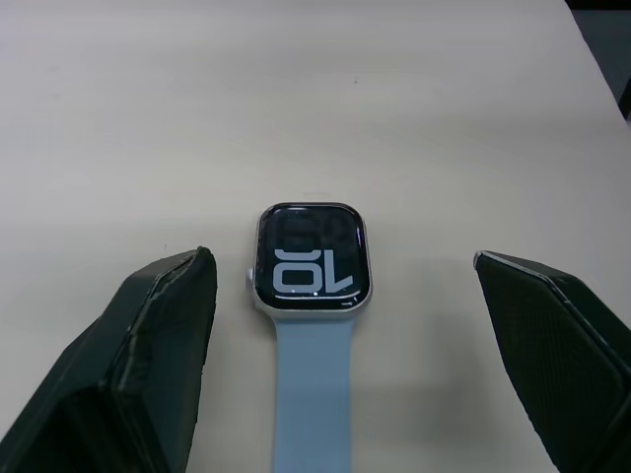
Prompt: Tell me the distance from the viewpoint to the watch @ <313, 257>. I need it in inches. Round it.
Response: Approximately 5 in.

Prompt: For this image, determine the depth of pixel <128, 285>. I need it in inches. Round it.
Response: Roughly 3 in from the viewpoint.

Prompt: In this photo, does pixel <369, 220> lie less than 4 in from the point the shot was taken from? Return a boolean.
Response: False

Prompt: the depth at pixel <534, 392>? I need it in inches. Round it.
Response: Depth: 3 in.

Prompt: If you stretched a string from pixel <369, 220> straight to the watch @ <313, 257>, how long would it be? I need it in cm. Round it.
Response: About 3 cm, straight-line.

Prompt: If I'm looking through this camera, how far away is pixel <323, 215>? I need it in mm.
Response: That's 130 mm.

